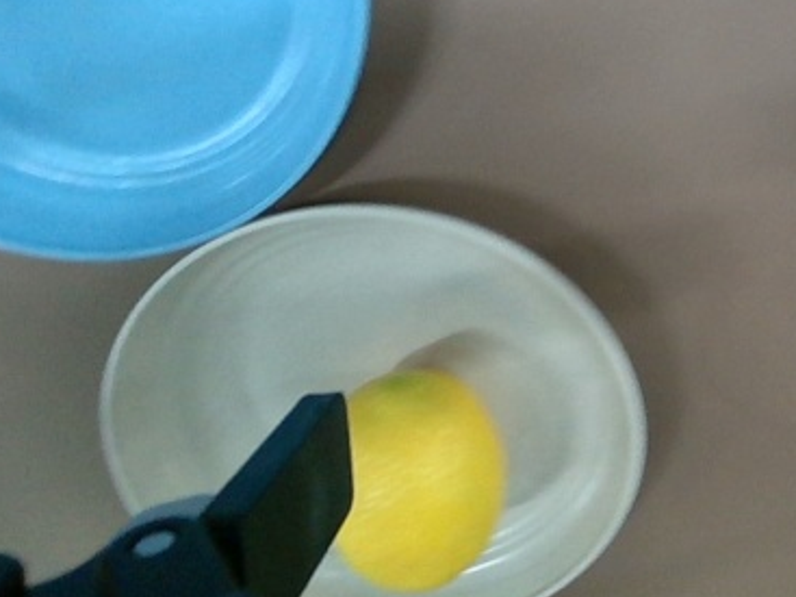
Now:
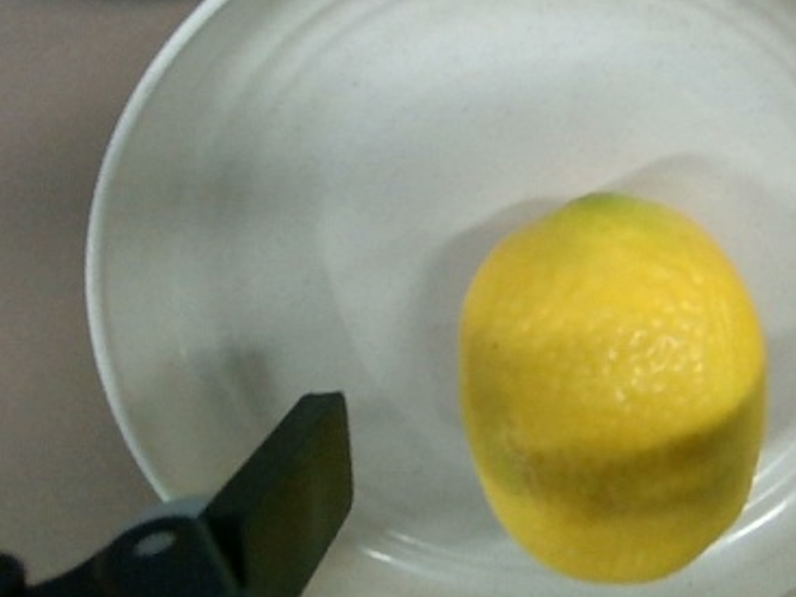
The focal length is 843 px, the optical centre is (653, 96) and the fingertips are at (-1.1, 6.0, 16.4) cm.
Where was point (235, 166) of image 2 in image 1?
[192, 339]
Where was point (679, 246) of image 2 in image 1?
[436, 412]
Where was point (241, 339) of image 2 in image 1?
[199, 436]
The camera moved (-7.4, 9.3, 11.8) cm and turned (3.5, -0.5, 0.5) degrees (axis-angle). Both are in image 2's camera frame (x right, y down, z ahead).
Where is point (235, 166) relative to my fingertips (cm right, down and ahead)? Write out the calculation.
In image 1: (192, 339)
Lens distortion: small
Corrected for the turn = (192, 339) rotated by (-3.5, 0.5, -0.5) degrees = (195, 399)
Disparity in y = 399 − 166 = 233 px
Pixels from centre = 399 − 96 = 303 px
Depth = (focal length × move down − pixels from centre × move ahead) ÷ disparity = (843 × 9.3 − 303 × 11.8) ÷ 233 = (7839.9 − 3575.4) ÷ 233 = 4264.5 ÷ 233 = 18.3 cm
Right of the camera = (x − centre x) × depth ÷ focal length = (235 − 653) × 18.3 ÷ 843 = -9.1 cm
Down from the camera = (y − centre y) × depth ÷ focal length = (166 − 96) × 18.3 ÷ 843 = 1.5 cm
From the fingertips = (right, down, depth) − fingertips = (-9.1, 1.5, 18.3) − (-1.1, 6.0, 16.4) = (-8.0, -4.5, 1.9) cm
Is that point where the fingertips would close? no
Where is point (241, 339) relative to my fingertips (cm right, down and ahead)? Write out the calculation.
In image 1: (199, 436)
Lens distortion: small
Corrected for the turn = (199, 436) rotated by (-3.5, 0.5, -0.5) degrees = (200, 500)
Disparity in y = 500 − 339 = 161 px
Pixels from centre = 500 − 96 = 404 px
Depth = (focal length × move down − pixels from centre × move ahead) ÷ disparity = (843 × 9.3 − 404 × 11.8) ÷ 161 = (7839.9 − 4767.2) ÷ 161 = 3072.7 ÷ 161 = 19.1 cm
Right of the camera = (x − centre x) × depth ÷ focal length = (241 − 653) × 19.1 ÷ 843 = -9.3 cm
Down from the camera = (y − centre y) × depth ÷ focal length = (339 − 96) × 19.1 ÷ 843 = 5.5 cm
From the fingertips = (right, down, depth) − fingertips = (-9.3, 5.5, 19.1) − (-1.1, 6.0, 16.4) = (-8.2, -0.5, 2.7) cm
Is that point where the fingertips would close? no
